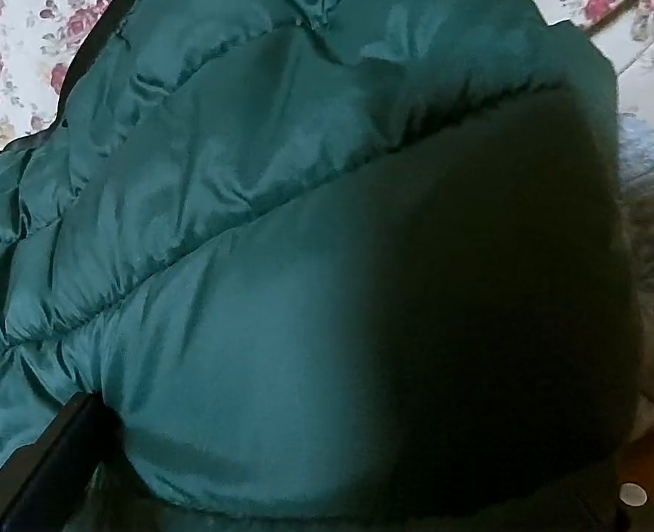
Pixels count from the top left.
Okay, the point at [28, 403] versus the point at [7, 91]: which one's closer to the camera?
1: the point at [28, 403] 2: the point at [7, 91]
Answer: 1
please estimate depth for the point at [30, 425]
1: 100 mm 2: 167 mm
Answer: 1
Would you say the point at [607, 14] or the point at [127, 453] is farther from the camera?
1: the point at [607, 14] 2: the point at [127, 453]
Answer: 1
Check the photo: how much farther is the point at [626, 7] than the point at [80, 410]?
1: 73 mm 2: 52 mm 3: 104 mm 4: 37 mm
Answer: 4
